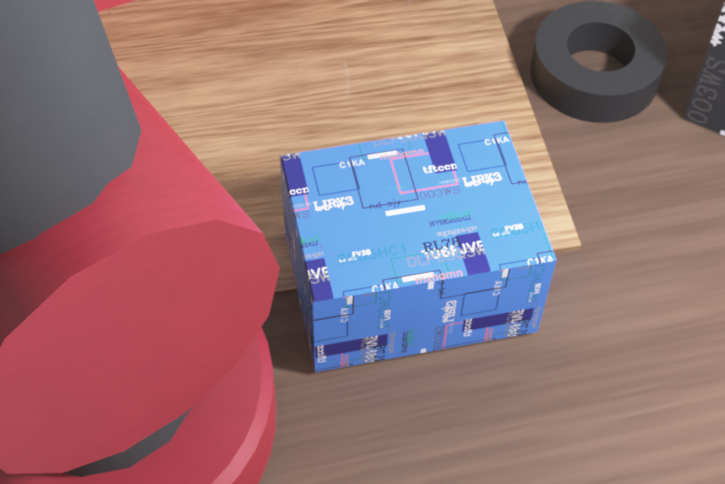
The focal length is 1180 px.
Operator: Find the distance between the spot at pixel x=56, y=321 and the camera.
Robot: I'd say 29.4 cm.
Operator: Quick one: depth of the box seen at x=414, y=244?
Robot: It's 44.2 cm away.
Operator: Depth ordering question: the spot at pixel x=206, y=402 in front of the spot at pixel x=547, y=35 relative to the camera?
Robot: yes
Operator: Work out how much farther the spot at pixel x=564, y=279 lies from the camera than the spot at pixel x=93, y=401 does.
Robot: Estimated 16.9 cm.
Operator: Does the spot at pixel x=130, y=317 fall at a range of less than 40 cm from the camera?
Robot: yes
